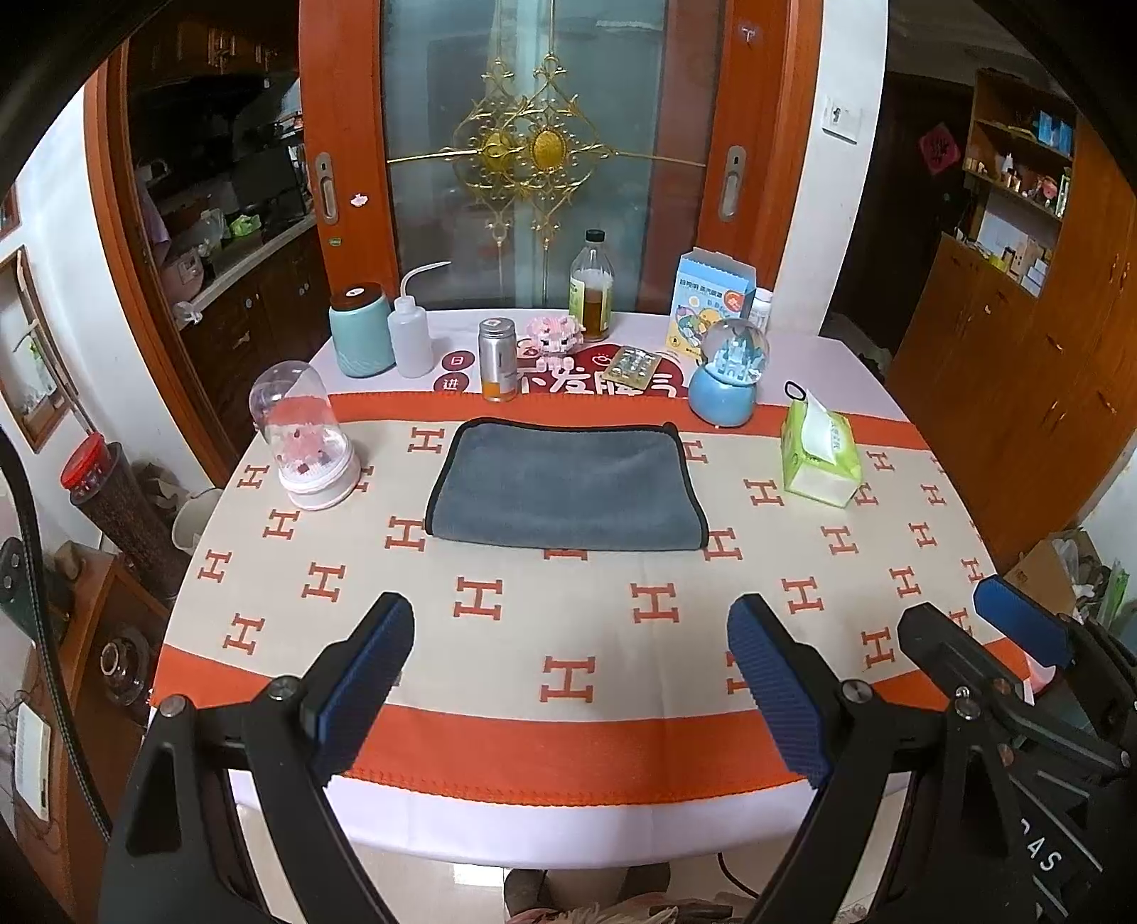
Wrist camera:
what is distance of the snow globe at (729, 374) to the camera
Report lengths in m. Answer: Maybe 0.56 m.
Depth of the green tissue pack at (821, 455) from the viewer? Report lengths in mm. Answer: Estimated at 485 mm.
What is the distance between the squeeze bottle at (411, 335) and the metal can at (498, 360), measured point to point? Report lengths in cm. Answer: Around 16 cm.
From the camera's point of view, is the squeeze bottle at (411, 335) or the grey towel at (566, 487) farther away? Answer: The squeeze bottle is deeper.
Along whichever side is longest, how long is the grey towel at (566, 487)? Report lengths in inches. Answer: It comes to about 12 in.
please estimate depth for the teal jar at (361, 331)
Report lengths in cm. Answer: Depth: 60 cm.
